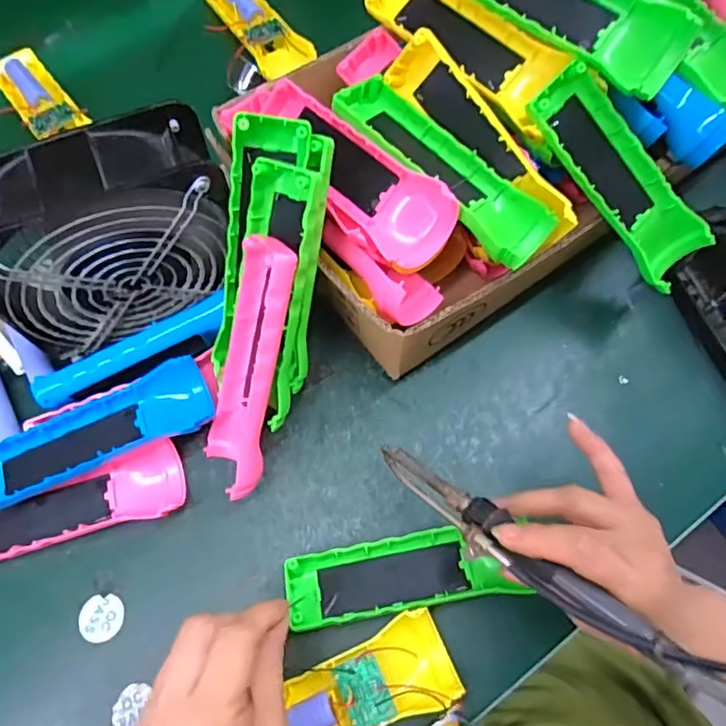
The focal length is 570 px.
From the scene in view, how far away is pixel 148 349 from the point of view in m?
0.377

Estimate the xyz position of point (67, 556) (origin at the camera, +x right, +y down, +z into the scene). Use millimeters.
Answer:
(-192, 125, 367)

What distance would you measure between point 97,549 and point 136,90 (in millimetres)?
452

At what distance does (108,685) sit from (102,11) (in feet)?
2.674

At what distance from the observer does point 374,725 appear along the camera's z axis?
1.010ft

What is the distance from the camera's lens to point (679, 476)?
38.3 centimetres

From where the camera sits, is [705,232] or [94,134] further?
[705,232]

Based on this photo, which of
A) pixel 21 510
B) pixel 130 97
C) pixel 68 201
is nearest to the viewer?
pixel 68 201

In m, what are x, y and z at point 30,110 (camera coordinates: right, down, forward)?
(-0.281, -0.213, 0.478)

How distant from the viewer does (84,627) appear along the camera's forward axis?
35.1 cm

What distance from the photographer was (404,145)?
381 mm

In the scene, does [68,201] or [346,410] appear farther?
[346,410]

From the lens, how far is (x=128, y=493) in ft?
1.221

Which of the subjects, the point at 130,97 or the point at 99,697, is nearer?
the point at 99,697

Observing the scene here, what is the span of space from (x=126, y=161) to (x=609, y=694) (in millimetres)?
454

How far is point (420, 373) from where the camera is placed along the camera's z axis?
411mm

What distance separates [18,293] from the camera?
0.314m

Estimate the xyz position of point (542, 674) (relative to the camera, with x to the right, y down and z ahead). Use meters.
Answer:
(0.127, 0.220, 0.399)

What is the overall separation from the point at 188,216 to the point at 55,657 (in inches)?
10.94

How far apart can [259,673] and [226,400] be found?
0.163 metres

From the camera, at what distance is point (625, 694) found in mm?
388

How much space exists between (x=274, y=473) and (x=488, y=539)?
15.9cm

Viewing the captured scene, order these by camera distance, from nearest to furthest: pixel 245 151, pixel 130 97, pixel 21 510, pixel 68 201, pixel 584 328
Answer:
pixel 68 201
pixel 245 151
pixel 21 510
pixel 584 328
pixel 130 97
